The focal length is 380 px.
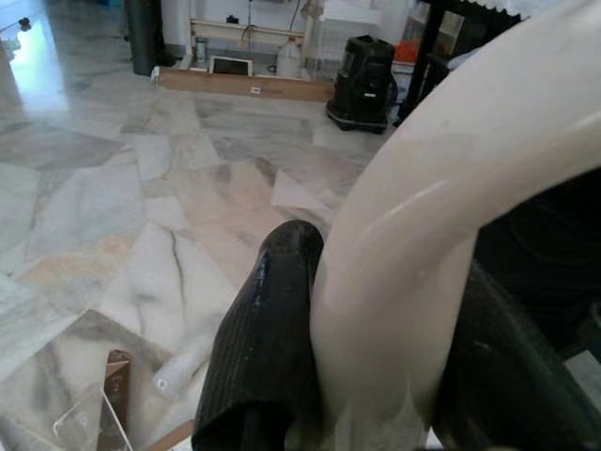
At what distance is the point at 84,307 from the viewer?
34.06 inches

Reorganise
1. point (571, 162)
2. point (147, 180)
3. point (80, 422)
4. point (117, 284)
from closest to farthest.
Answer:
point (571, 162), point (80, 422), point (117, 284), point (147, 180)

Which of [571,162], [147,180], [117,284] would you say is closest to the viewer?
[571,162]

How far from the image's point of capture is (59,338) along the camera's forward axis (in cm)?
80.1

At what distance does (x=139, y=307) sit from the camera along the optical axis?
88.3 centimetres

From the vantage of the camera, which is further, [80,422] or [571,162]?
[80,422]

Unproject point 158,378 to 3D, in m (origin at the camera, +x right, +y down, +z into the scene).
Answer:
(-0.283, 0.309, 0.746)

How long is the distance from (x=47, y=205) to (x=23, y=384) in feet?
1.902

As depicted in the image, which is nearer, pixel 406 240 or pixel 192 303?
pixel 406 240

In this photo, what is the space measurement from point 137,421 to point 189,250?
0.458 meters

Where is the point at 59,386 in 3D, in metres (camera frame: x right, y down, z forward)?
(-0.464, 0.317, 0.725)

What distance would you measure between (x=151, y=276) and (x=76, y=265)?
0.626ft

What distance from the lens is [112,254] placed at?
3.281 ft

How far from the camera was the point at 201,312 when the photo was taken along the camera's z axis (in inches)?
35.30

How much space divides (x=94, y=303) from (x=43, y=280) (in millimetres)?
149

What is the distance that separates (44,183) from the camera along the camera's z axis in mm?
1194

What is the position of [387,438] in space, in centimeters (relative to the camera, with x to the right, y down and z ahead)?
(1.4, 3.6, 6.3)

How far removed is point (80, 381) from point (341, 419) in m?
0.853

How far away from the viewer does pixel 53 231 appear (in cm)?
103.5

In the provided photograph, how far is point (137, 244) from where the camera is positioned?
3.411 ft

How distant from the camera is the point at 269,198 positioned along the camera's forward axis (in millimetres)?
1302

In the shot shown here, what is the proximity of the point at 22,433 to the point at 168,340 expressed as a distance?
277mm
